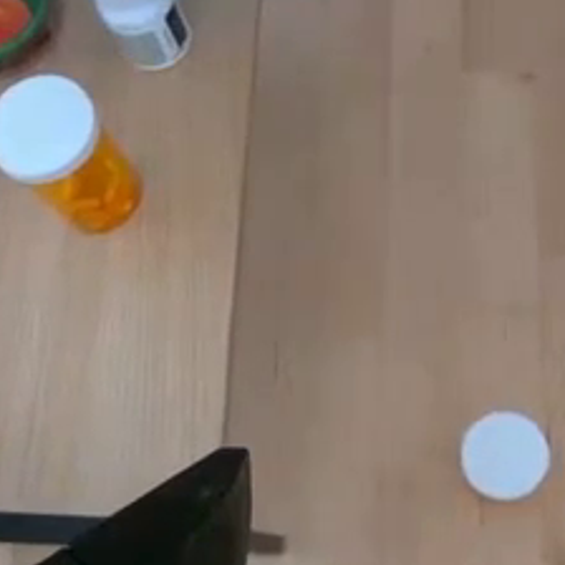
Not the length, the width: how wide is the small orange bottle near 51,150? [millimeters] 37 millimeters.
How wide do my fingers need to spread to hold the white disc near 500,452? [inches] 1.7 inches.
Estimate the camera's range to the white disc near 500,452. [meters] 0.419 meters.
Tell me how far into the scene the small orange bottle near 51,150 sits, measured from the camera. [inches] 12.8 inches.
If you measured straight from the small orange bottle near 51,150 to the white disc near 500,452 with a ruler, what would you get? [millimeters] 255 millimeters.
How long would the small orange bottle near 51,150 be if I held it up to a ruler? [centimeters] 7.2 centimeters.
